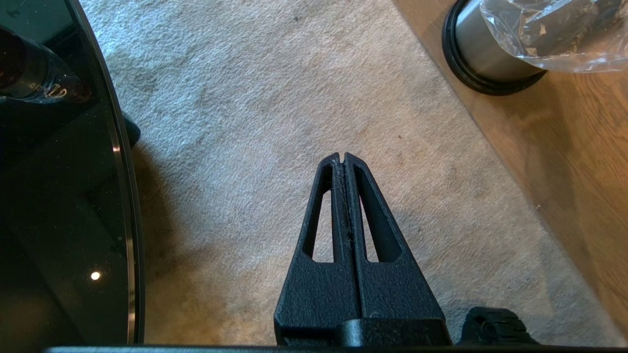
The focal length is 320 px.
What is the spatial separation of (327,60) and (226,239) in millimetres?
418

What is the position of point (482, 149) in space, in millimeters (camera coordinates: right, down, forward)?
(345, -69, 655)

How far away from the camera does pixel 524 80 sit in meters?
0.640

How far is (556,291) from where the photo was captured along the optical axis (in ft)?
2.139

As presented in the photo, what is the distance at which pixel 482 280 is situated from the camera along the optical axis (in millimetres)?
649

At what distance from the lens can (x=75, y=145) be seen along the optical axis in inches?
7.53

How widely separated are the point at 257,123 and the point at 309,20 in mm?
239

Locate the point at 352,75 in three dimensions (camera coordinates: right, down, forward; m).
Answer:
(0.078, -0.220, 0.655)

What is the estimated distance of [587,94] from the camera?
66.3cm

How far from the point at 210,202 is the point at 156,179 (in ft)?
0.392

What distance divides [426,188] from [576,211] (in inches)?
12.60

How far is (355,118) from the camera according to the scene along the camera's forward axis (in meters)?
0.653

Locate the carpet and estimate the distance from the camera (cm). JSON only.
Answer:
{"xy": [274, 98], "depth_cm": 65.1}

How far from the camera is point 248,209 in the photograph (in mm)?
646

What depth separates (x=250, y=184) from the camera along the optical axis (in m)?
0.647
